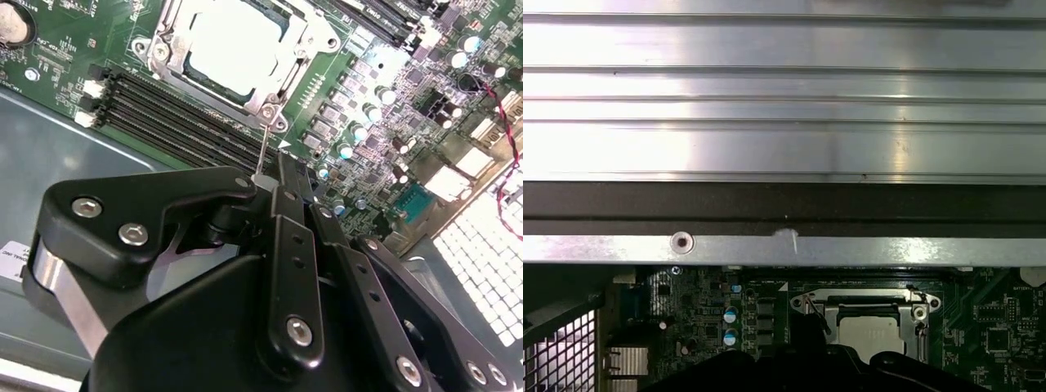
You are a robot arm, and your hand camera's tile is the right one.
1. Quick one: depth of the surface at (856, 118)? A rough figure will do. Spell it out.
Twenty-four centimetres.
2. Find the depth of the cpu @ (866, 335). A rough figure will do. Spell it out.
Twenty-one centimetres.
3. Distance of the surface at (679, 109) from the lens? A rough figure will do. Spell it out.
Twenty-four centimetres.
